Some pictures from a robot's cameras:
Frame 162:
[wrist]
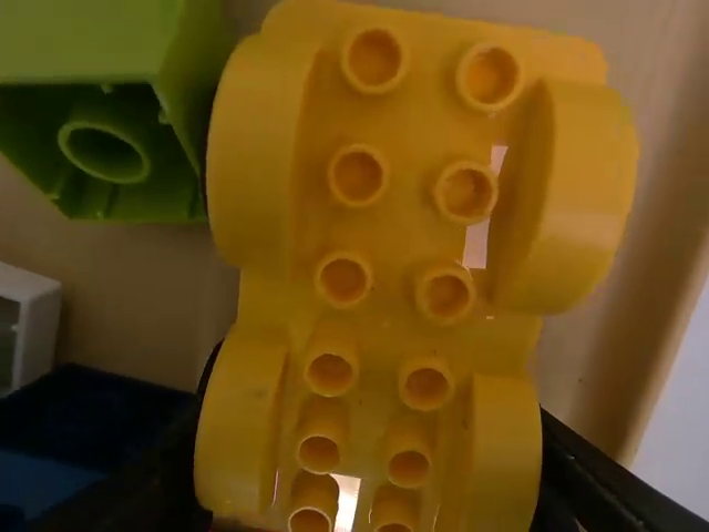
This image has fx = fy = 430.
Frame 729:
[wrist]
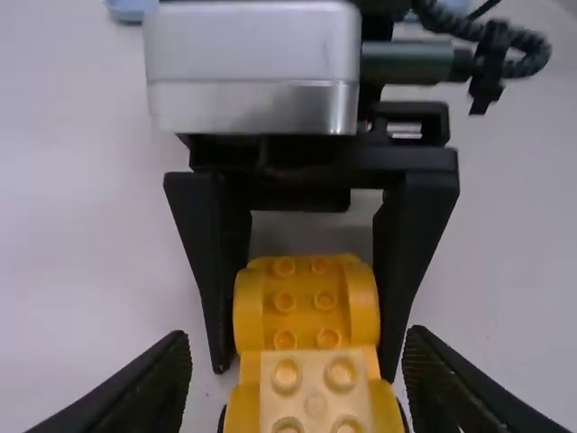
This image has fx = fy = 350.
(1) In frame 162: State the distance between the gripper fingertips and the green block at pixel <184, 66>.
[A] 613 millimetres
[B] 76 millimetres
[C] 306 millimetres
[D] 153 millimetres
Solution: B
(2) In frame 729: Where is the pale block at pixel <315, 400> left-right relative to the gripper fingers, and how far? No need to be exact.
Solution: right: 5 millimetres
